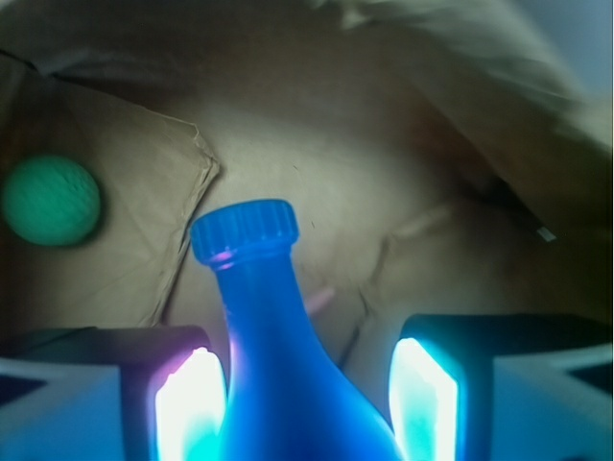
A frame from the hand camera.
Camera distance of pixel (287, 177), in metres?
Its depth is about 0.157 metres.
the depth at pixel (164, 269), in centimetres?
Looks like 15.2 centimetres.
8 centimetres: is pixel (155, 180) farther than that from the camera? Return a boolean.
True
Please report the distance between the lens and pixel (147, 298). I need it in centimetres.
I'd estimate 15.0 centimetres.
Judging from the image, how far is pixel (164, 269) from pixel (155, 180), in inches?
roughly 1.7 inches
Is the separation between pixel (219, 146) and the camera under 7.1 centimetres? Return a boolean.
False
